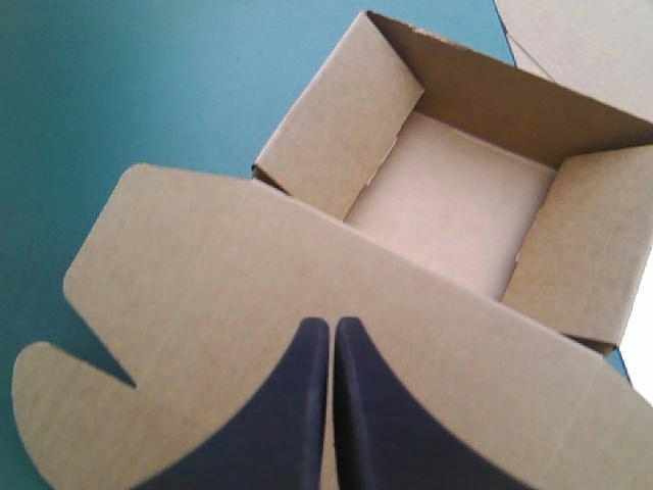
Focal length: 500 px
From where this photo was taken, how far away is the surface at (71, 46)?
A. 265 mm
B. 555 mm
B
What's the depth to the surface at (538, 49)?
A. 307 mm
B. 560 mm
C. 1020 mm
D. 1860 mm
B
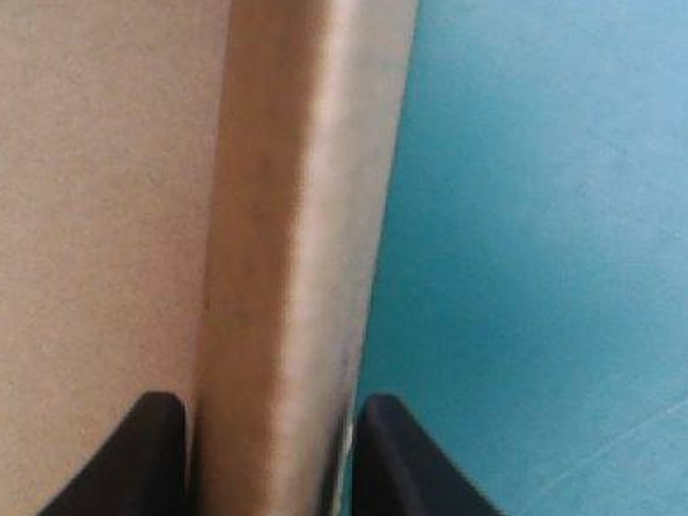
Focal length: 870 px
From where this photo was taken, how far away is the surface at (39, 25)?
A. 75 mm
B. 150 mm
B
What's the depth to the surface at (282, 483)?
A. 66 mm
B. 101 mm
B
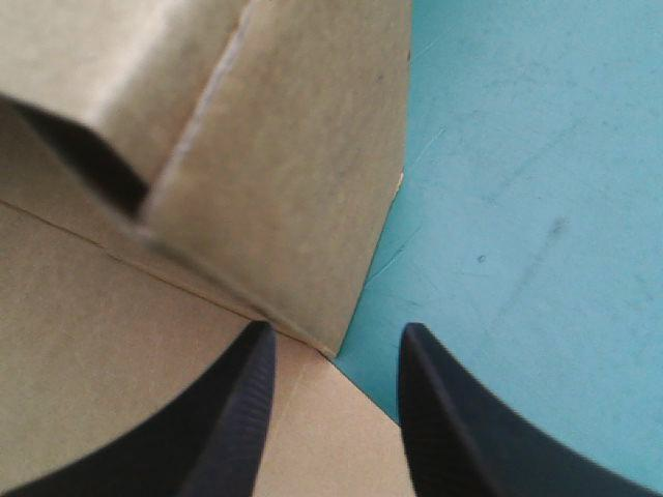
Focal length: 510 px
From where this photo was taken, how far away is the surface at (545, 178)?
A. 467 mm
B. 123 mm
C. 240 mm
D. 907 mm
C
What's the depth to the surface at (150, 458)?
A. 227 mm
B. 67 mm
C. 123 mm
B
